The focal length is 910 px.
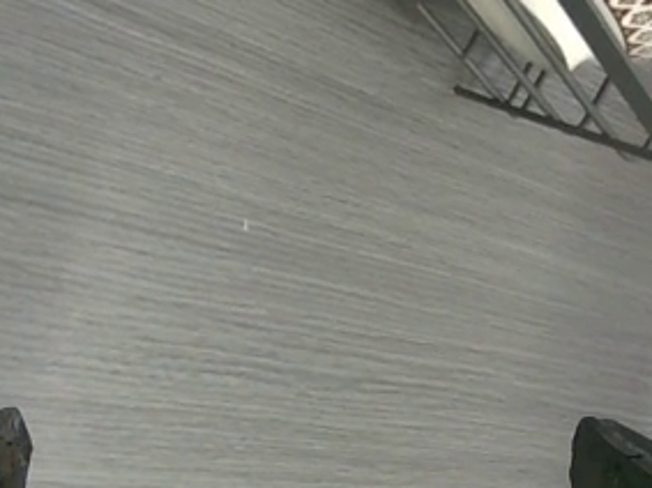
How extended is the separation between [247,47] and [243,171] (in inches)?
1.67

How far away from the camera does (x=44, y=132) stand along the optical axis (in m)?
0.279

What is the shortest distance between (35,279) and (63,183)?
0.031 metres

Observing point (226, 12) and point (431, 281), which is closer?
point (226, 12)

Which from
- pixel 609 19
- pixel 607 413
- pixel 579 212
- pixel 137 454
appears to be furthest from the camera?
pixel 607 413

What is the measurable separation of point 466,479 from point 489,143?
0.154m

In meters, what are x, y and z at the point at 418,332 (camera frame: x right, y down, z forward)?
(0.039, 0.038, 0.383)

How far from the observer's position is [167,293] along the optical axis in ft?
1.017

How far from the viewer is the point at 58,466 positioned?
0.293m

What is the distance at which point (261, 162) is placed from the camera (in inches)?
12.86

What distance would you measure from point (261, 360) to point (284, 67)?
106mm

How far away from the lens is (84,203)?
0.947ft

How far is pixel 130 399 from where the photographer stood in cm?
30.5

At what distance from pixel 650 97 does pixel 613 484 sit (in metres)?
0.172

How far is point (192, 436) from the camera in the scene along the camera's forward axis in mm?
321

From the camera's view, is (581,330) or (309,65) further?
(581,330)

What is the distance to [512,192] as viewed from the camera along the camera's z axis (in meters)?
0.407

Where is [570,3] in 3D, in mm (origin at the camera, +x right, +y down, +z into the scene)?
(67, -65, 253)

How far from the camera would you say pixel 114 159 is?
29.4 cm

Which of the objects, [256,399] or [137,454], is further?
[256,399]

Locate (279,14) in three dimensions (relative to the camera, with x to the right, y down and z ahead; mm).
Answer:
(-16, -80, 325)

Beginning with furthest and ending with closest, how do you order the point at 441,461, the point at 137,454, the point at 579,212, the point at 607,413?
the point at 607,413 → the point at 579,212 → the point at 441,461 → the point at 137,454

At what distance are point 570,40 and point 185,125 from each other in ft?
0.418
